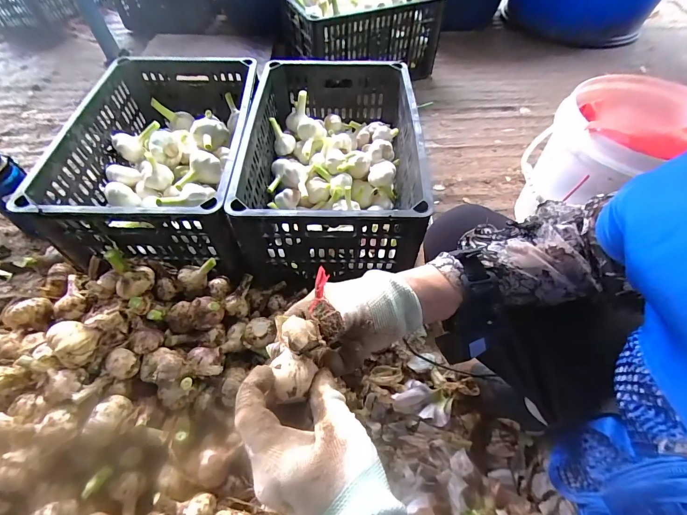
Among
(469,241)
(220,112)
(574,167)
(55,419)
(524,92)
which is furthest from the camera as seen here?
(524,92)

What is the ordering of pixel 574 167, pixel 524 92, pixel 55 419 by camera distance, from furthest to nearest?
pixel 524 92 > pixel 574 167 > pixel 55 419

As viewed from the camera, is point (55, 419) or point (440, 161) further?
point (440, 161)

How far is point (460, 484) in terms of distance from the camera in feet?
1.589

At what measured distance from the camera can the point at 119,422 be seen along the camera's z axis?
1.380ft

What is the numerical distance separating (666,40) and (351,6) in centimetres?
132.6

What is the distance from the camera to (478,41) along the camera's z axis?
4.077ft

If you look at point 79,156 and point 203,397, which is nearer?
point 203,397

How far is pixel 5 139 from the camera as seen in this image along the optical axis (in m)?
0.851

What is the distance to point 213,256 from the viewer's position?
558mm

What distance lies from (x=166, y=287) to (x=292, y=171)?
308 mm

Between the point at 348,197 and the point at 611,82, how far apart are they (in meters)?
0.518

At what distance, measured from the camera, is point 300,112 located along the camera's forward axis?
70.6cm

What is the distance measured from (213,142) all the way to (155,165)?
0.119m

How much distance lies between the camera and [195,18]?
4.209 ft

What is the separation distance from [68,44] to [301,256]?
1278 millimetres

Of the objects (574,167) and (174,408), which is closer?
(174,408)

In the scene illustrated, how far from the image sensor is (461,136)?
3.107 feet

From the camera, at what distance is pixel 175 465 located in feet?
1.417

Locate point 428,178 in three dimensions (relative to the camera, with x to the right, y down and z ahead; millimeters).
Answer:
(220, -204, 846)

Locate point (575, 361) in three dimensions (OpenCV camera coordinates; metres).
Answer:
(0.242, 0.108, 0.342)

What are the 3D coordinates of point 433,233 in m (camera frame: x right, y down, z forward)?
(0.122, -0.033, 0.445)

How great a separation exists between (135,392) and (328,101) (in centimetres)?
68.0
